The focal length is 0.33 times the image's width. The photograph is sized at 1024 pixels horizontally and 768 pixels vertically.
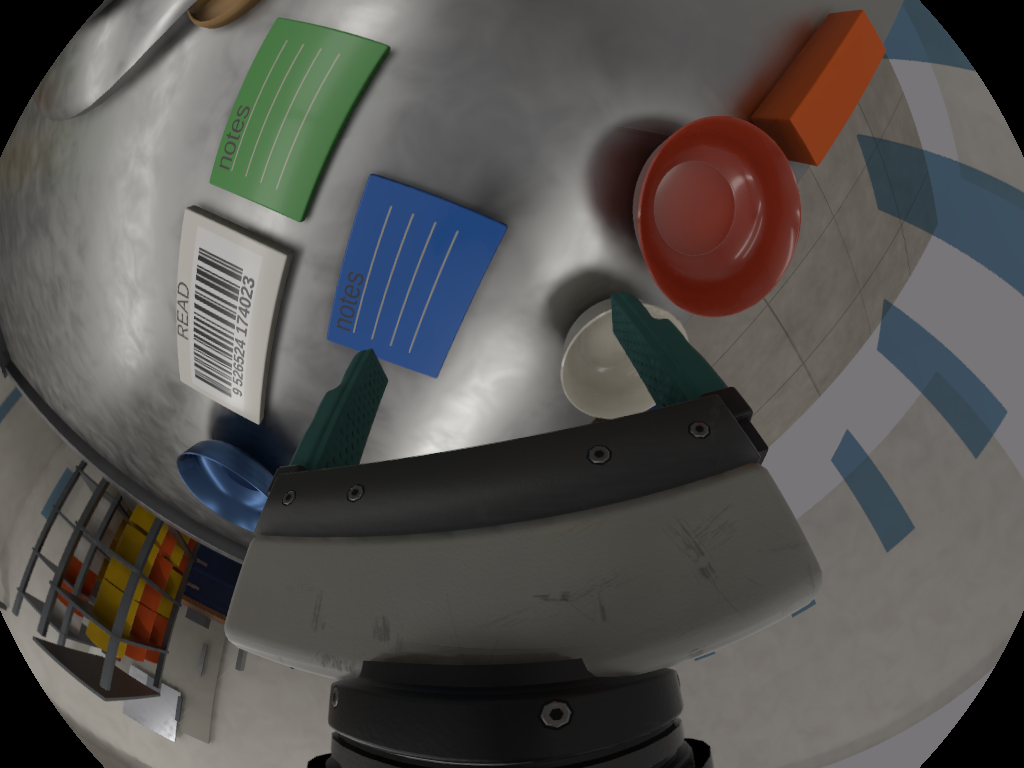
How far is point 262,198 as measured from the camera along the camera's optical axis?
0.610ft

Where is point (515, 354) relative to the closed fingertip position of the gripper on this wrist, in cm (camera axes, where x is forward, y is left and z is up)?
(15.0, -1.2, 0.6)

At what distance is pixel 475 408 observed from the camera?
0.34 m

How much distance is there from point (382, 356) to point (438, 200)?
14.3 centimetres

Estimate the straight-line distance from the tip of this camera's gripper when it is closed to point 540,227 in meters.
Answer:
0.13

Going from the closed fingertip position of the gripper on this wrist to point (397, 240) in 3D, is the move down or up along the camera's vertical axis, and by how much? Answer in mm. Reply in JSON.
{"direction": "up", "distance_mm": 85}

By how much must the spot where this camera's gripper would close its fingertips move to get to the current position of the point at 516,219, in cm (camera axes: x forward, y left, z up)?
(7.8, -1.3, 10.1)

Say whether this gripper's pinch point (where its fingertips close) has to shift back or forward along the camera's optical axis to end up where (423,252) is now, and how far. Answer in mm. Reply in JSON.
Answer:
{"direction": "forward", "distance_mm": 81}

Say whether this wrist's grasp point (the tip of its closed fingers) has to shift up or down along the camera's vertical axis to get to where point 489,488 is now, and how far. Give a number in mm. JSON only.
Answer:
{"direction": "down", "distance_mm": 40}

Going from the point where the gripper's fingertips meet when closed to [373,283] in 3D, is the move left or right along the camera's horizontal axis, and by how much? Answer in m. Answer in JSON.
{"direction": "left", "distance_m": 0.100}

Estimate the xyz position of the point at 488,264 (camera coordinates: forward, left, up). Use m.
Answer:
(0.242, 0.018, 0.090)

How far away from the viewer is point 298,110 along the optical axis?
151mm

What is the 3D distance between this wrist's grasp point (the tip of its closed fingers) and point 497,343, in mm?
143

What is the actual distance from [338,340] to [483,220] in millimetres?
162

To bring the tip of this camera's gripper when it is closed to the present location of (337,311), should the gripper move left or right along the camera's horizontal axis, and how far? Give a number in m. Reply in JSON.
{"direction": "left", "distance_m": 0.138}

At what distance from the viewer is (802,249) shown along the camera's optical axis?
1.03m

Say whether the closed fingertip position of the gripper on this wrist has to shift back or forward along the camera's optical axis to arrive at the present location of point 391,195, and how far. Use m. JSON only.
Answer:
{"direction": "forward", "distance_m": 0.052}

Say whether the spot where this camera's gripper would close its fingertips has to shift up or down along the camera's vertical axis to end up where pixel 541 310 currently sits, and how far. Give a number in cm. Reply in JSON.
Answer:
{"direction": "up", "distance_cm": 4.1}

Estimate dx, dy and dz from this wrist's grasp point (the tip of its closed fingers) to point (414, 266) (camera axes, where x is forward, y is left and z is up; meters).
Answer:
(0.087, 0.065, 0.068)

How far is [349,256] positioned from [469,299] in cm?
10.2
